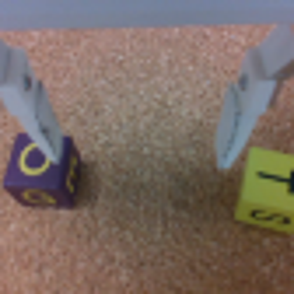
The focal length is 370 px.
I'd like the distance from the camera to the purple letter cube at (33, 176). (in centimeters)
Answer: The camera is 21.5 cm from the purple letter cube at (33, 176).
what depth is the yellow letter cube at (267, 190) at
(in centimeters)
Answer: It's roughly 20.2 cm from the lens.
